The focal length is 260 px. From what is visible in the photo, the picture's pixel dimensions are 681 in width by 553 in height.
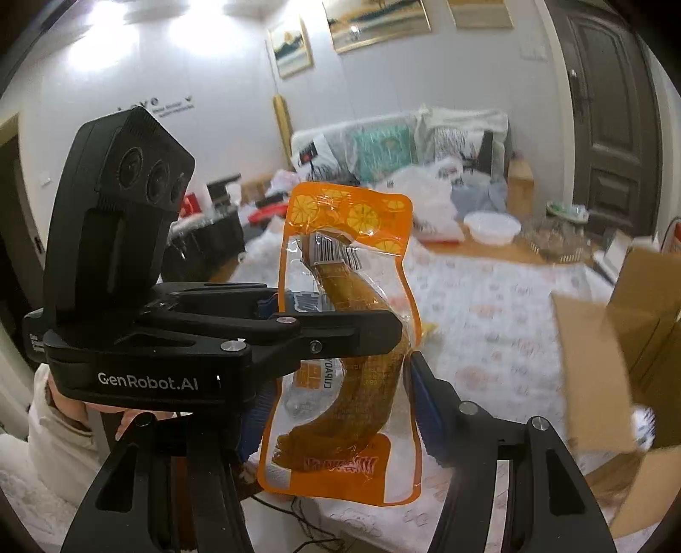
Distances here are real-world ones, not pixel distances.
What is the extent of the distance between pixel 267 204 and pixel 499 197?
144.6 centimetres

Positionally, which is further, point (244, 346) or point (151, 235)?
point (151, 235)

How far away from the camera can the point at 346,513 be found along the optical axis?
0.545 ft

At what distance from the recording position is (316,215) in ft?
0.465

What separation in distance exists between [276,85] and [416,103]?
1.379 m

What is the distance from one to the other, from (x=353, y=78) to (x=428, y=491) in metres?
2.230

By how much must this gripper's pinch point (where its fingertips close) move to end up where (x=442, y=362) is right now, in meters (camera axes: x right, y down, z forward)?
(0.124, 0.052, 0.164)

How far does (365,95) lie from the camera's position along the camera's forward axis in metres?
1.550

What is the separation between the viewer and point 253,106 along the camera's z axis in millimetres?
1784

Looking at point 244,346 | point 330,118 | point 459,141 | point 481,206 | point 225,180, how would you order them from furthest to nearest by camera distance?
1. point 330,118
2. point 459,141
3. point 481,206
4. point 225,180
5. point 244,346

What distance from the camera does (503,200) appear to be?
100.6cm

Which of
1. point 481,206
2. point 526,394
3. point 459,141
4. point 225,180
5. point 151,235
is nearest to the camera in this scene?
point 151,235

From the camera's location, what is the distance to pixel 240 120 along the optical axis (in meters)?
1.733

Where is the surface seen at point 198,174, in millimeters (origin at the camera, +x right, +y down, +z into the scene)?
(-1049, -854, 1603)

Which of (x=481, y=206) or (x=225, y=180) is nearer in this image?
(x=225, y=180)

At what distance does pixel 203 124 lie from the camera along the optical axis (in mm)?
1497

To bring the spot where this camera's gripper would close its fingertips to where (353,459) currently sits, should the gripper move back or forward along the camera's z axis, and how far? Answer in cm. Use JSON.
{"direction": "back", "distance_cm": 2.4}

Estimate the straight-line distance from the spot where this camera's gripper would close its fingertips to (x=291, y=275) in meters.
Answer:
0.051

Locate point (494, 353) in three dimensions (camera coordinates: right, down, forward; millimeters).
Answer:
(195, 80, 283)

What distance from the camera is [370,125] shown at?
5.163 feet

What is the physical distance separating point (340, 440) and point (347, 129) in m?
2.030

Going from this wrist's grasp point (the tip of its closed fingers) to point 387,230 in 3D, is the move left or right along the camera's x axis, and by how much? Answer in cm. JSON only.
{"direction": "right", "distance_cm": 2.5}

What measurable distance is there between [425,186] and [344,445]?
49.7cm

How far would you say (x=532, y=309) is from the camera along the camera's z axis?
324 mm

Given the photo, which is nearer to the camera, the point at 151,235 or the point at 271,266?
the point at 151,235

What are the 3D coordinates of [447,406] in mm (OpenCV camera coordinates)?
(35, 38, 75)

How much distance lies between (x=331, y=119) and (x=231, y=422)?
7.445ft
